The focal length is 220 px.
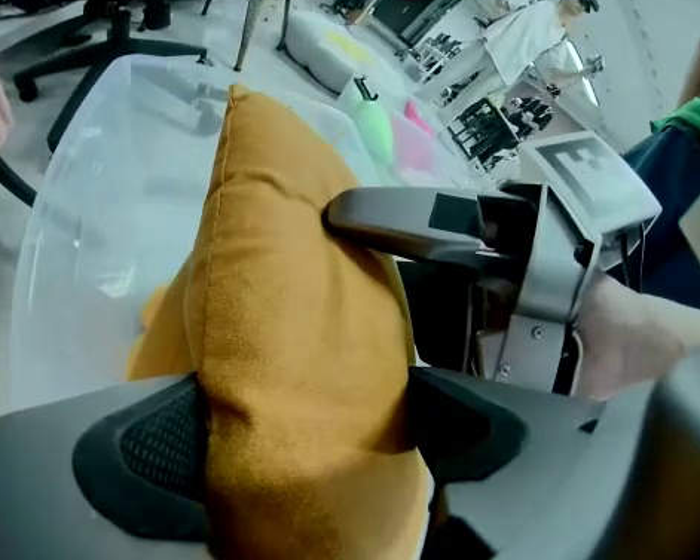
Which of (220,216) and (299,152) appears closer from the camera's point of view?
(220,216)

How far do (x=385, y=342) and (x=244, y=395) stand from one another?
0.187 ft

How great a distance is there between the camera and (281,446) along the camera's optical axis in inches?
2.27

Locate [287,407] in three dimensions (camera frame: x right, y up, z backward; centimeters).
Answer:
(-1.8, -4.0, -6.2)

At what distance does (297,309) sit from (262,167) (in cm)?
5.9

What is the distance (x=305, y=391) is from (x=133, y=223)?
504mm

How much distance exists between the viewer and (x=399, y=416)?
84 mm

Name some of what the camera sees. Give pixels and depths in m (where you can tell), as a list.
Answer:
- pillow (278, 327): 0.068 m
- bin wall (57, 271)

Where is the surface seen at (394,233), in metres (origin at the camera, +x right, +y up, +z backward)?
(0.021, 0.021, -0.101)

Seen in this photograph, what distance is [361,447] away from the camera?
0.07m

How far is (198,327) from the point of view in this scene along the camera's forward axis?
6.3cm

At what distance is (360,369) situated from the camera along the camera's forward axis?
0.265 feet

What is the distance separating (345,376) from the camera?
76 mm

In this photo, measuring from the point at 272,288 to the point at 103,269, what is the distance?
45.8 centimetres

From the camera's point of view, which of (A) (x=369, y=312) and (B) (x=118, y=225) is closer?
(A) (x=369, y=312)

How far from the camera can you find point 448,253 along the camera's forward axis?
9.9cm

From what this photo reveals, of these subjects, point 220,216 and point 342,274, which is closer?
point 220,216

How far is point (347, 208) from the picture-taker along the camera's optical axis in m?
0.11
